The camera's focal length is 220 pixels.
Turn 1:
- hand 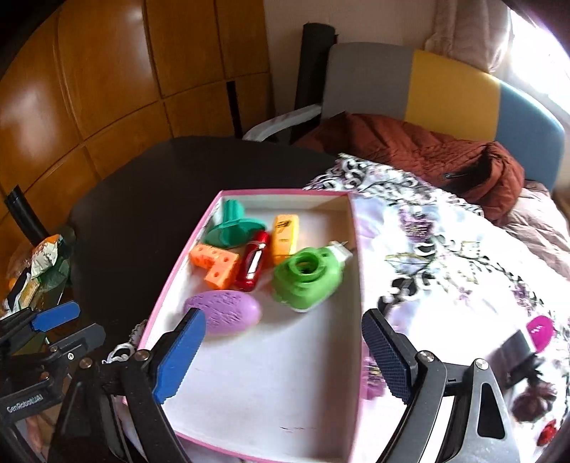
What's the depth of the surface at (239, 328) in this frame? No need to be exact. 18 centimeters
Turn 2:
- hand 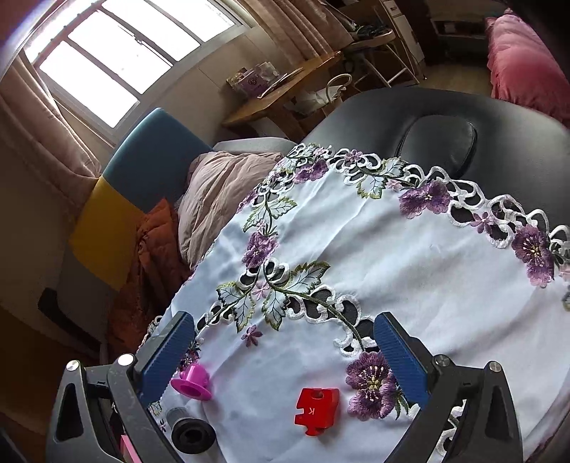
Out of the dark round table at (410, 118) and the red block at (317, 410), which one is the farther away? the dark round table
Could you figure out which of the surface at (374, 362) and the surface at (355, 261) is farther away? the surface at (355, 261)
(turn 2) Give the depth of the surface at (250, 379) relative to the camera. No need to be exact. 21 centimeters
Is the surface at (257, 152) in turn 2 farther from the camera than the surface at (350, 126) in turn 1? nope
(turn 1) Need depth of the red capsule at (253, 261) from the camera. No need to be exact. 22 centimeters
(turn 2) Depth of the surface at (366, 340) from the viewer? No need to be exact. 17 centimeters
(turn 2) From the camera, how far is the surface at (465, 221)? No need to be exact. 15 centimeters
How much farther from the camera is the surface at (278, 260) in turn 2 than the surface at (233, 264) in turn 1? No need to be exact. 5 centimeters
